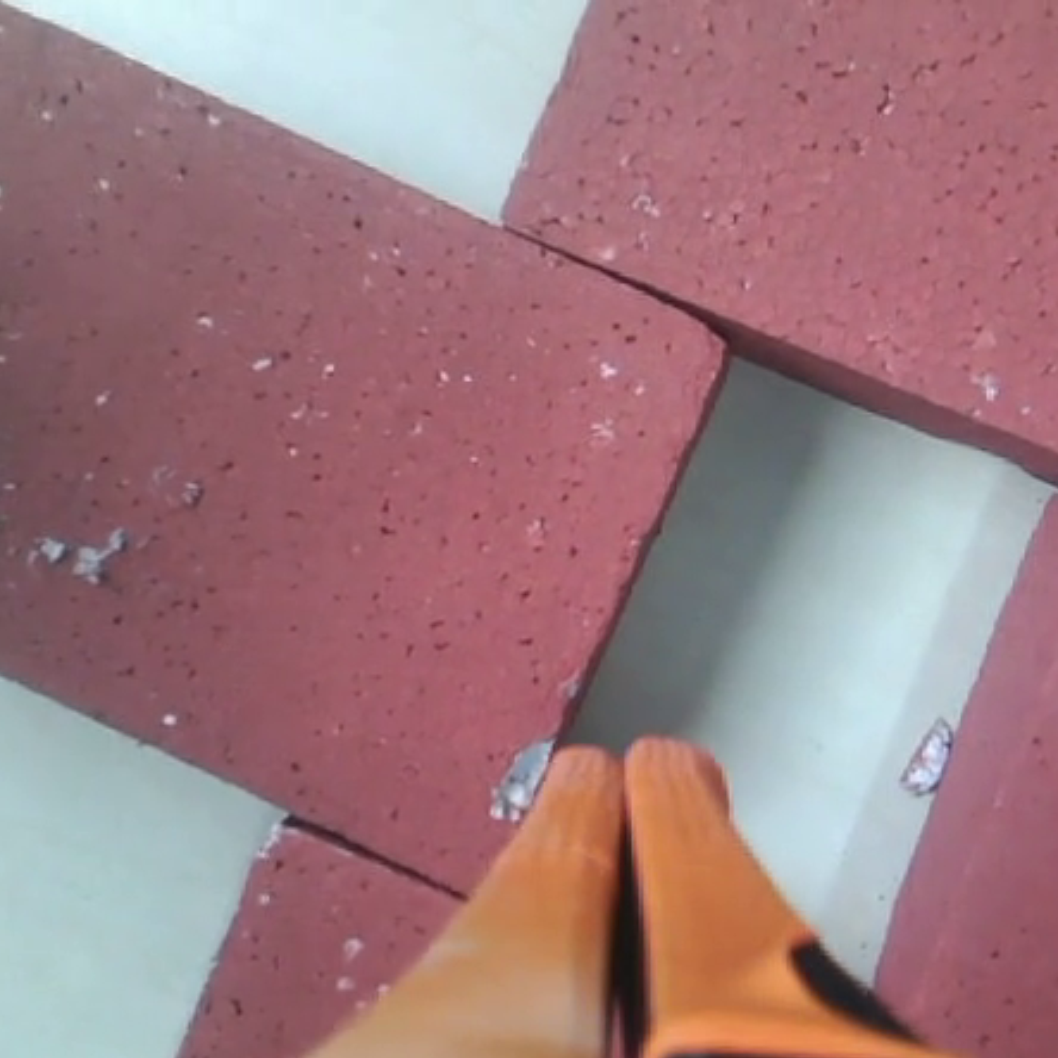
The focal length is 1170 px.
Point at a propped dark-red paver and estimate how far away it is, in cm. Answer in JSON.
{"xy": [275, 463], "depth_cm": 22.9}
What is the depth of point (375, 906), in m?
0.228
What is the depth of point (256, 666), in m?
0.230
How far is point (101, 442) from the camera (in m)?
0.231
